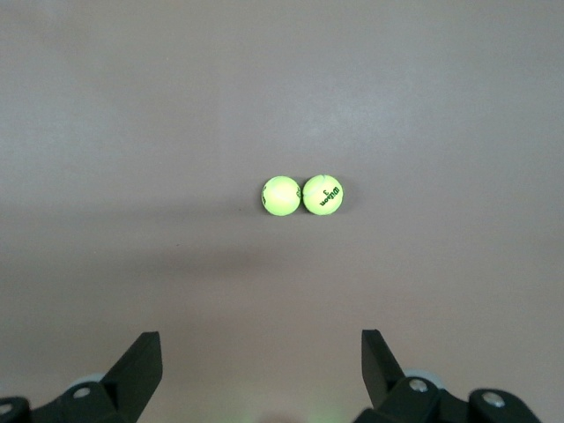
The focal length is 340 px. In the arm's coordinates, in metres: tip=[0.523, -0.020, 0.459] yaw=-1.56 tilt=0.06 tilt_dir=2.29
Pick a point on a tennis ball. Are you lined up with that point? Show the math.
Tennis ball: pixel (280, 191)
Spot straight below the gripper: (286, 210)
Gap right in the image ~ -0.008 m
Gap up in the image ~ 0.032 m
Image right, in the arm's axes = (cos(yaw), sin(yaw)) = (cos(-1.56), sin(-1.56)) = (0.011, -1.000)
Image up, in the arm's axes = (-sin(yaw), cos(yaw)) = (1.000, 0.011)
Move = gap right * image right + gap up * image up = -0.008 * (0.011, -1.000) + 0.032 * (1.000, 0.011) = (0.032, 0.008) m
Goal = tip + move = (0.523, -0.020) + (0.032, 0.008) = (0.555, -0.012) m
Distance to move = sqrt(0.032**2 + 0.008**2) = 0.033 m
Lined up (within 0.02 m)? 0.033 >= 0.02, so no
